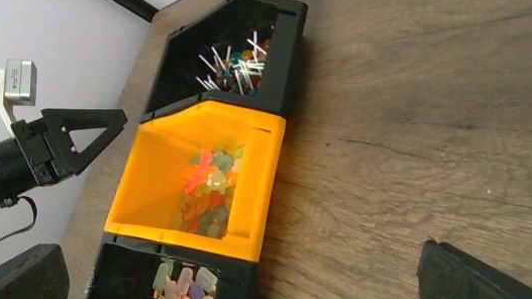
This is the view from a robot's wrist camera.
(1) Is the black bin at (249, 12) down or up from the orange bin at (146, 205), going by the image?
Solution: up
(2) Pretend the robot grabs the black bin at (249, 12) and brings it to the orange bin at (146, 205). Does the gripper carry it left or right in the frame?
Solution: left
